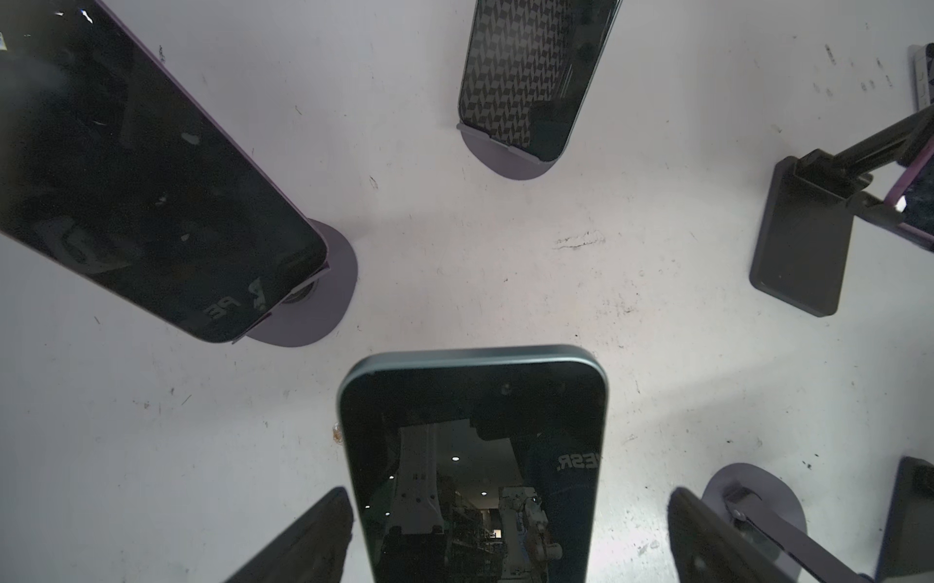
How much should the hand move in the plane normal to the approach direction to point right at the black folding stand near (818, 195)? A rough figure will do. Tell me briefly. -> Shift 11 inches to the right and 2 inches up.
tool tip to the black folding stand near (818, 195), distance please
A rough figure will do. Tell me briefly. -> About 14 inches.
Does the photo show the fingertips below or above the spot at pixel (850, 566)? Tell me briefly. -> The fingertips appear above the spot at pixel (850, 566) in the photo.
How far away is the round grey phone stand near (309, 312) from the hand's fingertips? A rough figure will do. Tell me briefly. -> I'd put it at 7 inches.
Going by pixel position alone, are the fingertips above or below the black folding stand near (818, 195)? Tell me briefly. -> The fingertips appear below the black folding stand near (818, 195) in the picture.
